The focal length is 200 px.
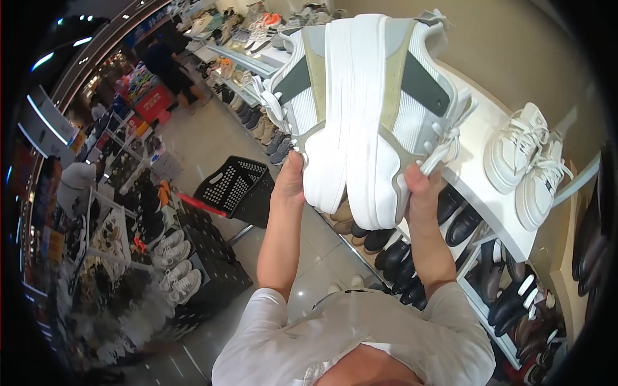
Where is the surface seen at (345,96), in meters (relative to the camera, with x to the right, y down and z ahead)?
(0.039, -0.107, 0.205)

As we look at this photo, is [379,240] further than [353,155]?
Yes

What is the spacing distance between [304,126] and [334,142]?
42mm

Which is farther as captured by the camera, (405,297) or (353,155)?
(405,297)

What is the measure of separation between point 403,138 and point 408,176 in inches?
1.43

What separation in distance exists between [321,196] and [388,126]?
0.12 meters

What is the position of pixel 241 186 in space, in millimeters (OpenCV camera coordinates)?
(-563, -36, 1533)

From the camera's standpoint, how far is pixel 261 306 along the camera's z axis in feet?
0.96

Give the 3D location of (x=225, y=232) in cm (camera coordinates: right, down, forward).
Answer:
(-79.1, 38.4, 168.5)

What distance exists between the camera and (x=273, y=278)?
0.35 meters

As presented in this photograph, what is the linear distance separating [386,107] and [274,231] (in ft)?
0.88

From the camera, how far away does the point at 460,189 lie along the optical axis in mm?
286

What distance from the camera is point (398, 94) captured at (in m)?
0.16

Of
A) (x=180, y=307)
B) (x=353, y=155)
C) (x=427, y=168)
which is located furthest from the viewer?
(x=180, y=307)

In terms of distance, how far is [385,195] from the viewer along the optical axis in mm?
191

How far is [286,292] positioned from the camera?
0.36 metres

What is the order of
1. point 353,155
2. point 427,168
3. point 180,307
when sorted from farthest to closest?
point 180,307
point 353,155
point 427,168

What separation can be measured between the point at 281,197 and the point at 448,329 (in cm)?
34.8

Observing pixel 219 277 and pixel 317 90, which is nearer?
pixel 317 90

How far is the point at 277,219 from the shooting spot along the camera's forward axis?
336 millimetres

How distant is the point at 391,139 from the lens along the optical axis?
0.17 meters

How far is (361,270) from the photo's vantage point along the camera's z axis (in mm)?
1313

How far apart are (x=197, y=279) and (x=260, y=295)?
2.684 feet
